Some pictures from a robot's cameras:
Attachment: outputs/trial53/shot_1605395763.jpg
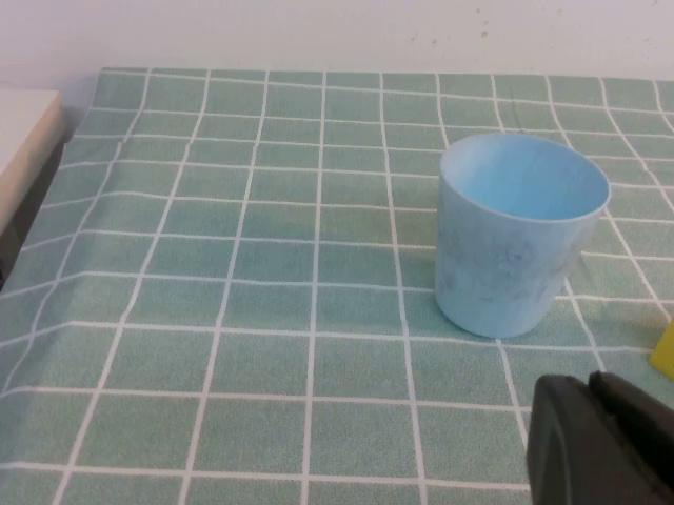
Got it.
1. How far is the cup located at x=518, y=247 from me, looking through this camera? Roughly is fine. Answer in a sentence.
The camera's distance to the cup located at x=518, y=247 comes out to 30 centimeters.
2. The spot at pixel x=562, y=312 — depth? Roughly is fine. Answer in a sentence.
The estimated depth of the spot at pixel x=562, y=312 from the camera is 36 centimeters.
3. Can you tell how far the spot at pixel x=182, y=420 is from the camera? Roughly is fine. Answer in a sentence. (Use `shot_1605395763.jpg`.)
The photo places the spot at pixel x=182, y=420 at a depth of 29 centimeters.
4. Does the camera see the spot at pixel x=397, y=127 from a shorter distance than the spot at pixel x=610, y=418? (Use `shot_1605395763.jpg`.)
No.
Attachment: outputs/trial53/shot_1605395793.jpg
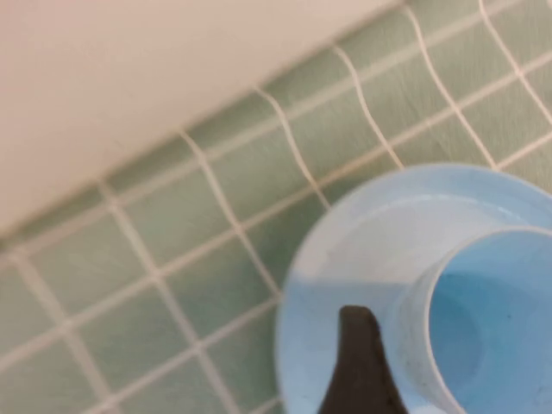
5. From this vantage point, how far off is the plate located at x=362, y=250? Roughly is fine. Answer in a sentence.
The range from the camera to the plate located at x=362, y=250 is 27 centimeters.
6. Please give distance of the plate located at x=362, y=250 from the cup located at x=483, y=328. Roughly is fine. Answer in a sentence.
Going straight from the plate located at x=362, y=250 to the cup located at x=483, y=328 covers 7 centimeters.
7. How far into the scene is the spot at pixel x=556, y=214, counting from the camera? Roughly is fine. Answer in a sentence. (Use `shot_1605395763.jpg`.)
Looking through the camera, the spot at pixel x=556, y=214 is about 34 centimeters away.
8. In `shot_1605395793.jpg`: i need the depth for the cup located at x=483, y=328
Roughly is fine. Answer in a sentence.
From the look of it, the cup located at x=483, y=328 is 26 centimeters from the camera.
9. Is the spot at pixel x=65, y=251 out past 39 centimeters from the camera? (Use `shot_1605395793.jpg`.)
No.
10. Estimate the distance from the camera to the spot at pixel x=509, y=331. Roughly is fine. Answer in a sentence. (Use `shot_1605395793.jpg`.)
Seen from the camera, the spot at pixel x=509, y=331 lies at a depth of 25 centimeters.
